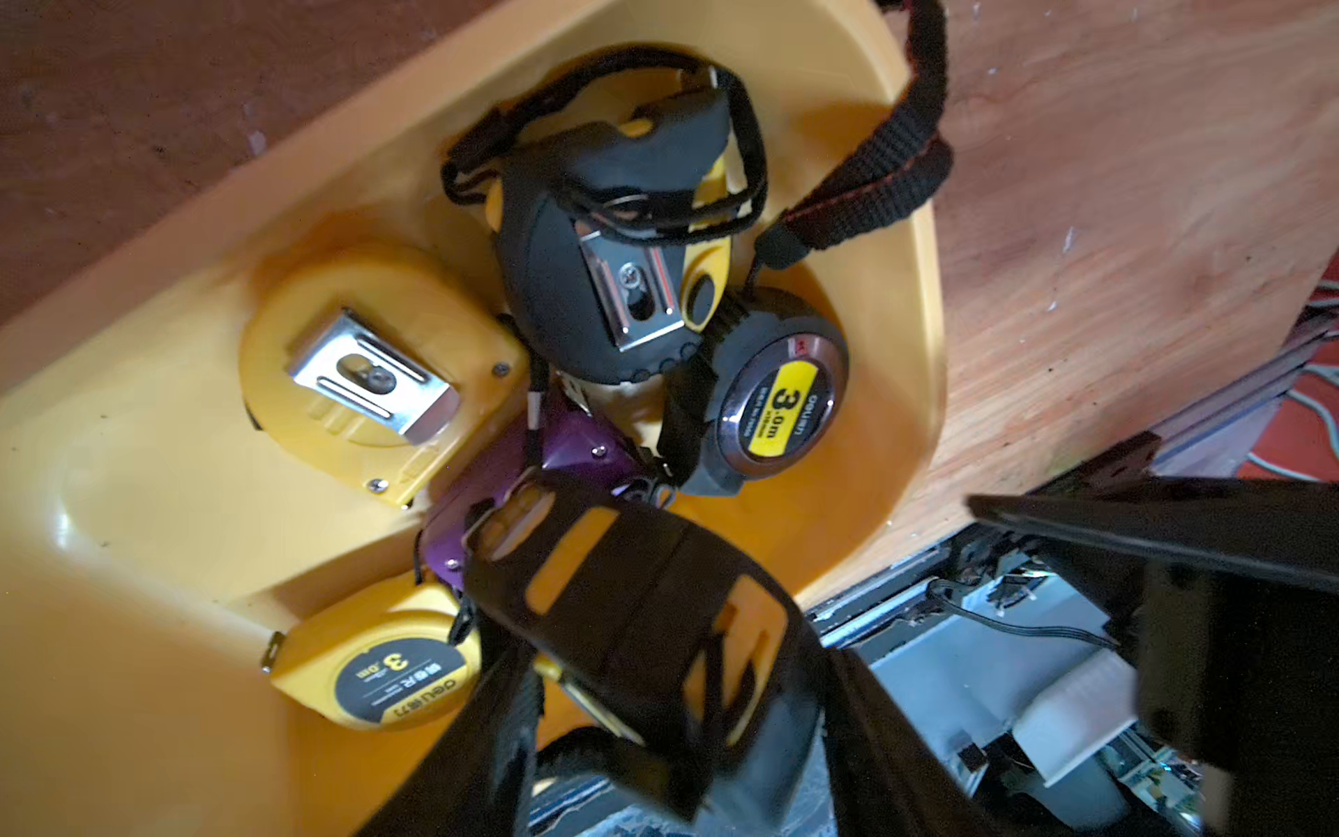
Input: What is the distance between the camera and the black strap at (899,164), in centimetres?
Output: That's 9.5cm.
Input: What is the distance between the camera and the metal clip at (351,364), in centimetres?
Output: That's 11.0cm.
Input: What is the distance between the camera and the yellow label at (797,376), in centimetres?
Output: That's 14.4cm.
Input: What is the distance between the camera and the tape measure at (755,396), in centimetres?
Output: That's 14.3cm.
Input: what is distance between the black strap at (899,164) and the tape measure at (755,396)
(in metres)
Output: The distance is about 0.067m.
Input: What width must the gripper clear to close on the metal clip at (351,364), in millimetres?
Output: 18mm
